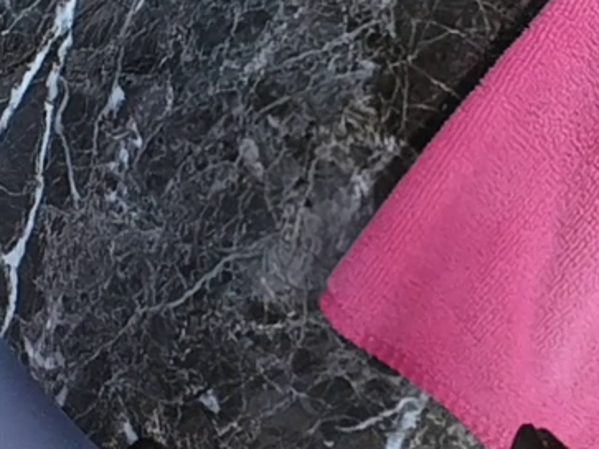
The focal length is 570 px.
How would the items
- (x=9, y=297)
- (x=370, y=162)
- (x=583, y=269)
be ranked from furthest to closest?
(x=9, y=297) > (x=370, y=162) > (x=583, y=269)

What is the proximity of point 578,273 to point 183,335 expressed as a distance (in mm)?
123

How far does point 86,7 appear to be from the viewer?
0.179 m

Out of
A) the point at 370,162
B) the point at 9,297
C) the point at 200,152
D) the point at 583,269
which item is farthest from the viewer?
the point at 9,297

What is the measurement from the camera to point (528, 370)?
0.137 metres

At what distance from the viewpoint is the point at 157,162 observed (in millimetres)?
176

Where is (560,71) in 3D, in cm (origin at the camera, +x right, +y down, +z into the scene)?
(5.9, -3.4, 11.5)

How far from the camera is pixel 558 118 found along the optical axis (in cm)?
11.9

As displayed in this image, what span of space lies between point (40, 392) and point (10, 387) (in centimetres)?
2.0

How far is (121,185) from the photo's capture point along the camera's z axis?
184 millimetres

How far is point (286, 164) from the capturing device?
0.158 m

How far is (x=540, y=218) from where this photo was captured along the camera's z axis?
12.7 cm

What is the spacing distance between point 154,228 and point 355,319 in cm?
7.5

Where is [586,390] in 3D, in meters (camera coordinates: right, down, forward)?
(0.074, 0.045, 0.131)

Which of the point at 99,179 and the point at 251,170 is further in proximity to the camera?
the point at 99,179

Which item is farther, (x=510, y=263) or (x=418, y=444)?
(x=418, y=444)

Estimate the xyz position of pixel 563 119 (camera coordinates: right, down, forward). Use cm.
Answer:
(6.1, -2.3, 11.8)

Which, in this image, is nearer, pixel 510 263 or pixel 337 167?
pixel 510 263

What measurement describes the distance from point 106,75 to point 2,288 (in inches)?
4.29

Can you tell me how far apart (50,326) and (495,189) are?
0.576 feet

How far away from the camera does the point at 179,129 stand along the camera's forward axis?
0.559 ft

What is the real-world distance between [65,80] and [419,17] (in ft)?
0.415

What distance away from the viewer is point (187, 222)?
0.175m
